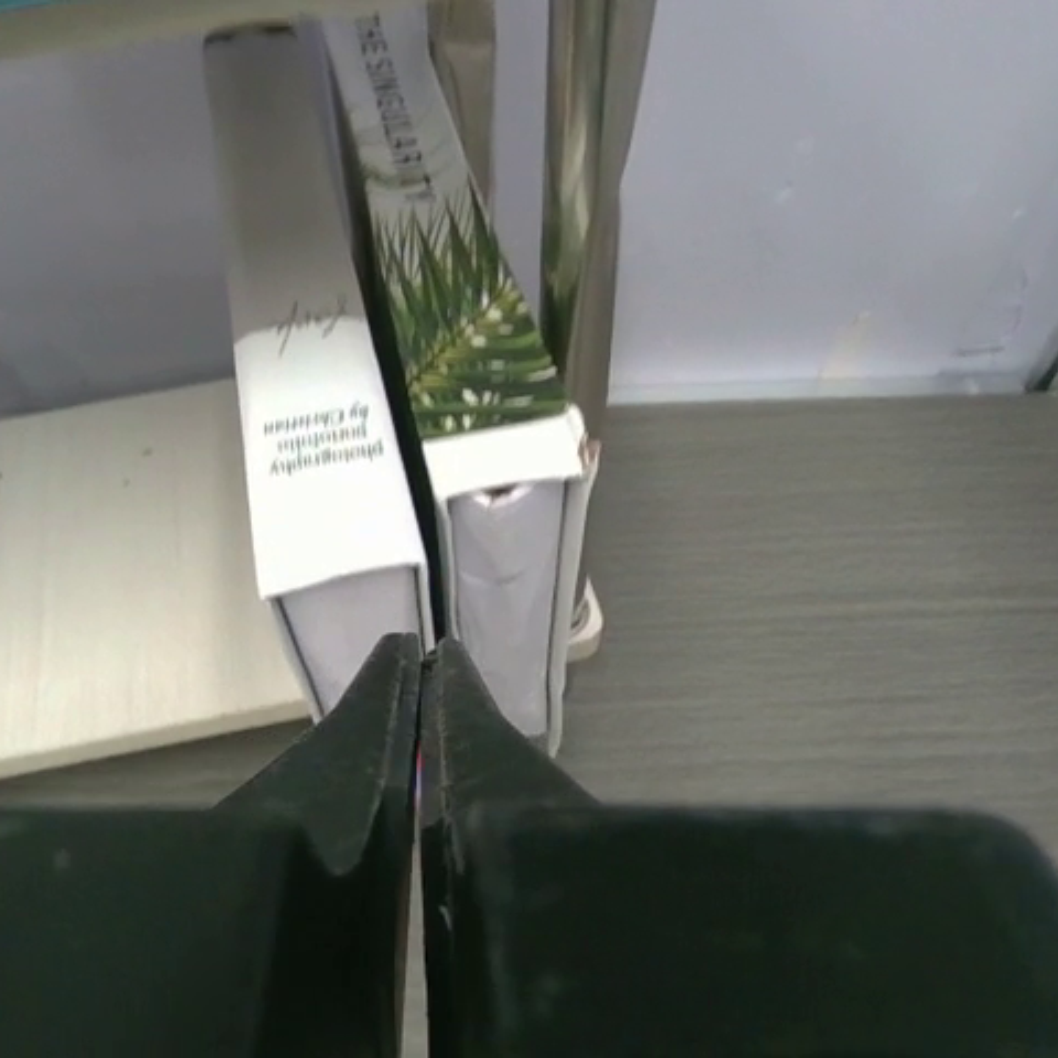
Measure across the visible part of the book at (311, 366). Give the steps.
Actual size: about 3.8 cm
Edge pixels: (237, 383), (375, 353)
Size in pixels = sqrt((375 - 237)^2 + (383 - 353)^2) = 141 px
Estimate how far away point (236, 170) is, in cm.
32.0
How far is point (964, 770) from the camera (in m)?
0.427
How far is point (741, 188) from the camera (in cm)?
49.1
